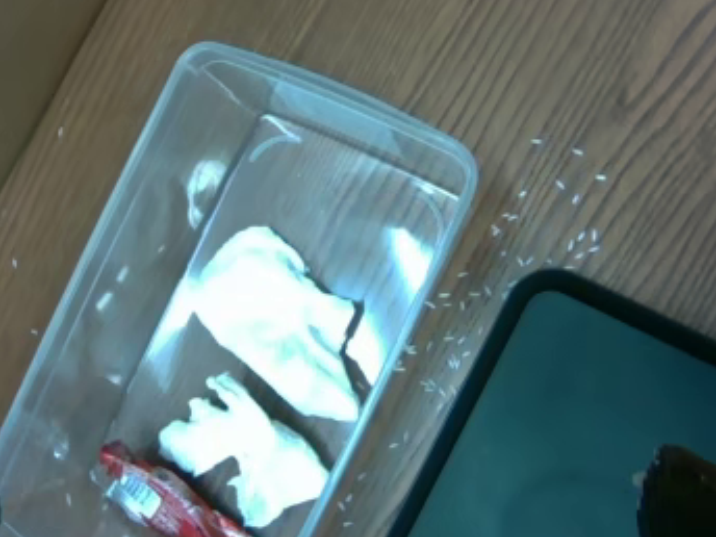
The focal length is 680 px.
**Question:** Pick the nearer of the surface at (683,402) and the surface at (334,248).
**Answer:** surface at (683,402)

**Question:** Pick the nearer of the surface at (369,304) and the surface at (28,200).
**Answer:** surface at (369,304)

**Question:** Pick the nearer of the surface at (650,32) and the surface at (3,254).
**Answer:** surface at (650,32)

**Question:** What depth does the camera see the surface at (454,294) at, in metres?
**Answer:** 0.425

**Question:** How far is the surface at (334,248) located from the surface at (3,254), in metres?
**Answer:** 0.274

